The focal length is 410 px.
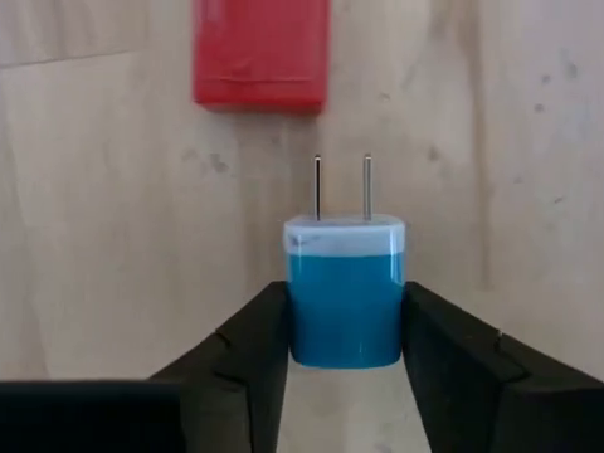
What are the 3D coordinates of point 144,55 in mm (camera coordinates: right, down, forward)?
(-45, -49, 116)

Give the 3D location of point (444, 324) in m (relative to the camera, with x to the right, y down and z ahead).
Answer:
(0.028, 0.019, 0.079)

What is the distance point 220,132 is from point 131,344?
0.229 feet

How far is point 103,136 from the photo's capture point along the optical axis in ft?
0.389

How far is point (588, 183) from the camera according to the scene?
115 mm

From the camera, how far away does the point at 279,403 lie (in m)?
0.088

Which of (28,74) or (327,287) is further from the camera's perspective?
(28,74)

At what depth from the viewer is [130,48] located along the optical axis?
0.380 ft

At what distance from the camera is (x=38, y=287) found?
0.124m

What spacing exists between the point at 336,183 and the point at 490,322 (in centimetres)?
6.2

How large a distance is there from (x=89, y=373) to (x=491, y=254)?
12.7 centimetres

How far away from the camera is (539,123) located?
0.114m

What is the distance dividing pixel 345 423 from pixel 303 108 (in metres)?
0.094

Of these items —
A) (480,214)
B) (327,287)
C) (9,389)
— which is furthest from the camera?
(480,214)

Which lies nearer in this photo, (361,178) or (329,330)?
(329,330)

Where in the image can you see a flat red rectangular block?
(263, 53)

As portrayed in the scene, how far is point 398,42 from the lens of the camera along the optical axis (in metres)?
0.113

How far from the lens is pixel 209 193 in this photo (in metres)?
0.119
